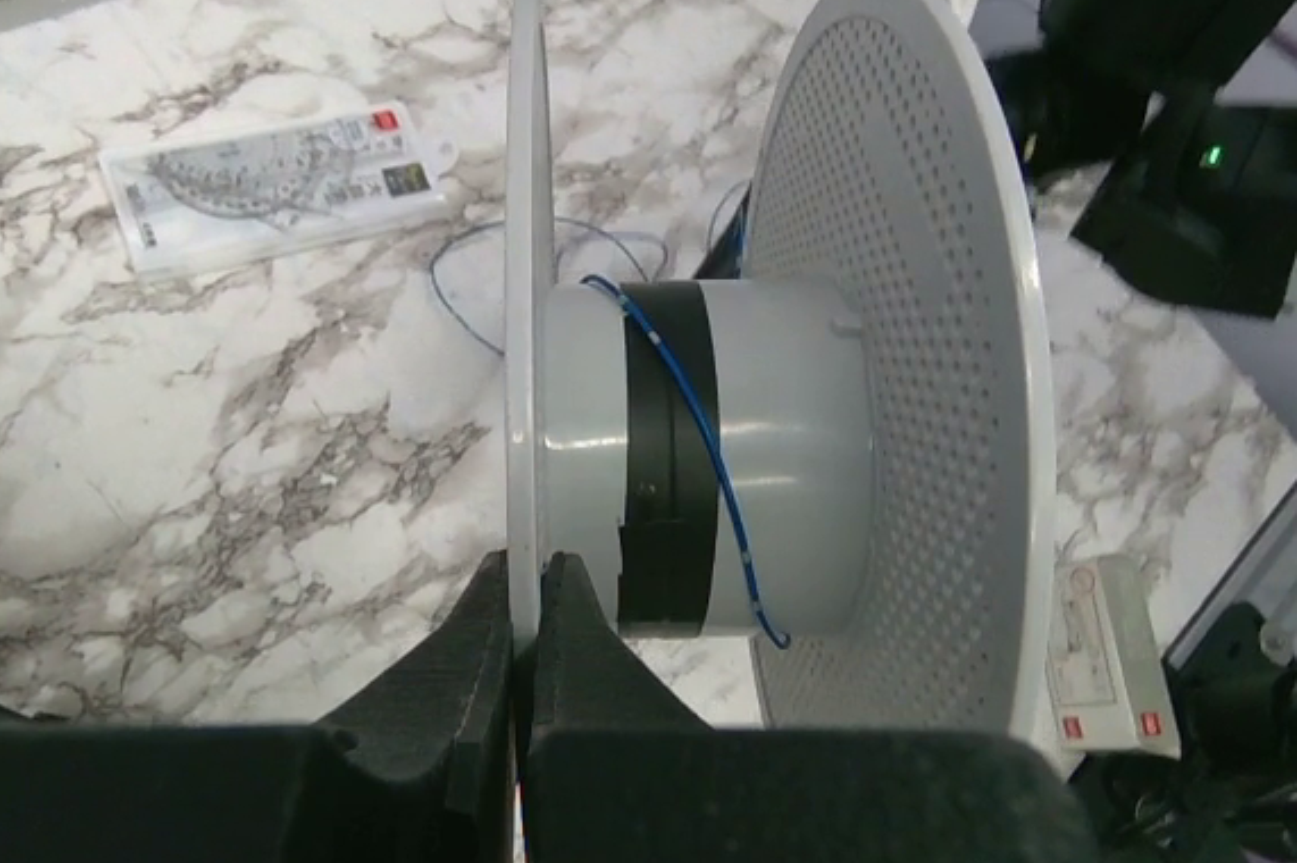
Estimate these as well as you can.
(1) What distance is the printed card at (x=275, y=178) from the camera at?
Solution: 19.7 inches
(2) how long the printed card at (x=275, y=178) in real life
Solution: 7.5 inches
